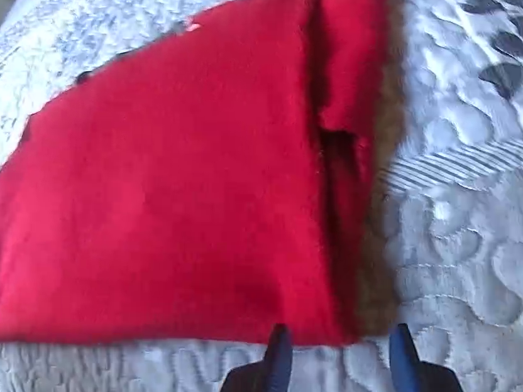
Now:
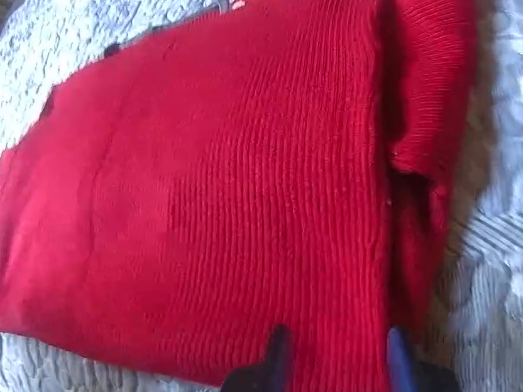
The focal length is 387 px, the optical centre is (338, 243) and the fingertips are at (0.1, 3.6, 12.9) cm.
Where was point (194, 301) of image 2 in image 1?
[168, 273]
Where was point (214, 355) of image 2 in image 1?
[189, 314]
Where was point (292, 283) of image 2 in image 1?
[249, 240]
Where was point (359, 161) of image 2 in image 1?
[295, 131]
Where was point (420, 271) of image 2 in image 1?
[352, 209]
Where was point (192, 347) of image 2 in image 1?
[169, 313]
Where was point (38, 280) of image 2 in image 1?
[26, 287]
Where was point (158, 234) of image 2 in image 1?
[132, 225]
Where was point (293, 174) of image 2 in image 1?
[243, 154]
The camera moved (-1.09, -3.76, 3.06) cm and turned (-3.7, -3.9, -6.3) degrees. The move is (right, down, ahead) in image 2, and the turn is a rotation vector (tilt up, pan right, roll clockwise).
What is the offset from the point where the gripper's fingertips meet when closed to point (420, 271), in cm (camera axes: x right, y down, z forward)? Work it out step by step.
In image 1: (352, 209)
Lens distortion: small
Without the rotation = (352, 209) rotated by (3.7, 3.9, 6.3) degrees = (384, 187)
Disparity in y = 187 - 271 = -84 px
Pixels from centre = 187 - 243 = -56 px
Depth = (focal length * move down - pixels from centre * move ahead) / disparity = (387 * (-3.76) - (-56) * 3.06) / (-84) = (-1455.12 - (-171.36)) / (-84) = -1283.76 / (-84) = 15.3 cm
Right of the camera = (x - centre x) * depth / focal length = (420 - 338) * 15.3 / 387 = 3.2 cm
Down from the camera = (y - centre y) * depth / focal length = (271 - 243) * 15.3 / 387 = 1.1 cm
From the fingertips = (right, down, depth) - fingertips = (3.2, 1.1, 15.3) - (0.1, 3.6, 12.9) = (3.1, -2.5, 2.4) cm
Between the fingers? no
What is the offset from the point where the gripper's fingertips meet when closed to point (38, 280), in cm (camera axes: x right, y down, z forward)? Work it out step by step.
In image 1: (26, 287)
Lens distortion: too large to triangulate
Depth by eye ≈ 23.9 cm
Right of the camera ≈ -24.0 cm
Down from the camera ≈ 2.9 cm
From the fingertips = (right, down, depth) - fingertips = (-24.0, 2.9, 23.9) - (0.1, 3.6, 12.9) = (-24.1, -0.7, 11.0) cm
Between the fingers? no
